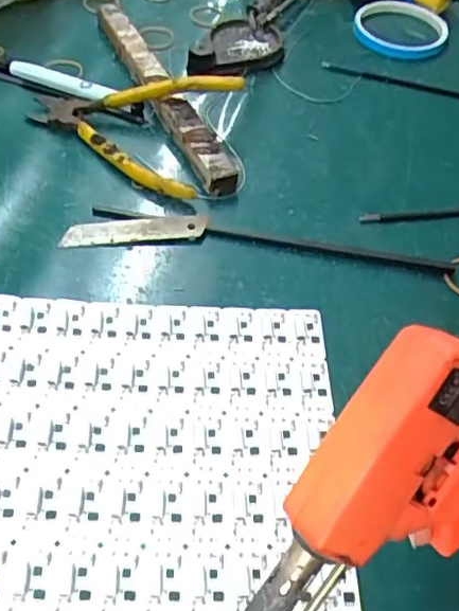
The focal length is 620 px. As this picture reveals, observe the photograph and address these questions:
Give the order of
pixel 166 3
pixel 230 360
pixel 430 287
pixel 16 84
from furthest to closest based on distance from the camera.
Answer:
pixel 166 3, pixel 16 84, pixel 430 287, pixel 230 360

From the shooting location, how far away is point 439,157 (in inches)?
18.73

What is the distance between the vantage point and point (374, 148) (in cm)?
47.6

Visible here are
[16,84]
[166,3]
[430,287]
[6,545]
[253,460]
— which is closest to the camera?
[6,545]

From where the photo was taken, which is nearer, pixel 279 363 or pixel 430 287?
pixel 279 363

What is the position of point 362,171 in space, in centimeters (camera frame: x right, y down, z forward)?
(9.7, -9.9, 45.7)

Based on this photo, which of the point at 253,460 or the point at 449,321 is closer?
the point at 253,460

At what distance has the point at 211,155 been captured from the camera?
424 mm

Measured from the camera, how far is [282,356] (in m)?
0.356

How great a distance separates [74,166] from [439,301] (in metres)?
0.260

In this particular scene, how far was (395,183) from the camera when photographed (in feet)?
1.487

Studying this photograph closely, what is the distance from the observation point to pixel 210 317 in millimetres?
366

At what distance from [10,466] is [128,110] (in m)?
0.276

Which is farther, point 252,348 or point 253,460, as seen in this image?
point 252,348

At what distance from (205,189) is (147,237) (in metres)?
0.061

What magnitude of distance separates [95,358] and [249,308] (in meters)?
0.096

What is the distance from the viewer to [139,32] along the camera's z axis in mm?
506

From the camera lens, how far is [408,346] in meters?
0.208

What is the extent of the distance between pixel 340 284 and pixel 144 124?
19.4cm

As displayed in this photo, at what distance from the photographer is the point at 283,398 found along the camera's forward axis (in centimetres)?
33.9

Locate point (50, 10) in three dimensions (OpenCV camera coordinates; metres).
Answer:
(-0.148, -0.244, 0.508)

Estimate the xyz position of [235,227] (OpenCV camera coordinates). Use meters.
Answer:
(0.004, -0.052, 0.409)

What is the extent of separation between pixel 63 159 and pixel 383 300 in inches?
9.42
